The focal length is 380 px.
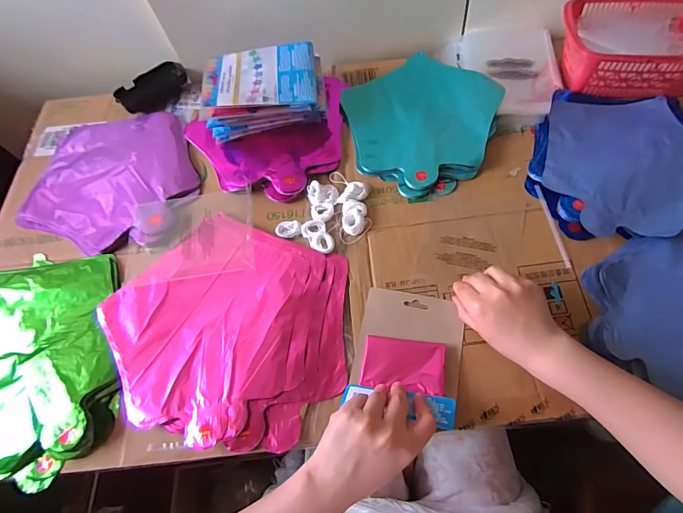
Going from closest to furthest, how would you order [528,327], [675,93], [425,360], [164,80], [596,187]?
[528,327] → [425,360] → [596,187] → [675,93] → [164,80]

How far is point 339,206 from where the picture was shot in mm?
509

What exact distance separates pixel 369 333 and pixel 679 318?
339 millimetres

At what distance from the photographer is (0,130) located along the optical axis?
0.912 metres

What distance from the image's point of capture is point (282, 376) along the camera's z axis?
40.1 centimetres

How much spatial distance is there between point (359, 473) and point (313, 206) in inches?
12.81

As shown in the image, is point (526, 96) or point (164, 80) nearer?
point (526, 96)

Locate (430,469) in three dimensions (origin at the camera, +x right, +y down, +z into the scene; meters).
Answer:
(0.124, 0.296, 0.498)

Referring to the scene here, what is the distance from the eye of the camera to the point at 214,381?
16.02 inches

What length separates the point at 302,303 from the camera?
1.446 ft

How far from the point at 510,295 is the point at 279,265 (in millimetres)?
266

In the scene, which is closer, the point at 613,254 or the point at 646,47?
the point at 613,254

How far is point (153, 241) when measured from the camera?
1.701 ft

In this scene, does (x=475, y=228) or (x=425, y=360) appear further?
(x=475, y=228)

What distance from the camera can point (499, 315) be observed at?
0.350 metres

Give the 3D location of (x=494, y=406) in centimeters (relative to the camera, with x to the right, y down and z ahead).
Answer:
(16.1, 15.8, 37.5)

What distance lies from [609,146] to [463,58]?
0.269 metres

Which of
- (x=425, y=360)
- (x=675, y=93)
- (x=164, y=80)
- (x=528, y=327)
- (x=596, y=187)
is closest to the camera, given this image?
(x=528, y=327)

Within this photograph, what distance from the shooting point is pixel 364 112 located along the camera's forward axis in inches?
22.85

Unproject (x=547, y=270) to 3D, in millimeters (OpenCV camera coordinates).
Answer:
(247, 17, 433)

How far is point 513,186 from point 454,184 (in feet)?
0.257

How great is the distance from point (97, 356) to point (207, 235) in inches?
7.19

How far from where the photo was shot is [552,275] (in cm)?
43.0
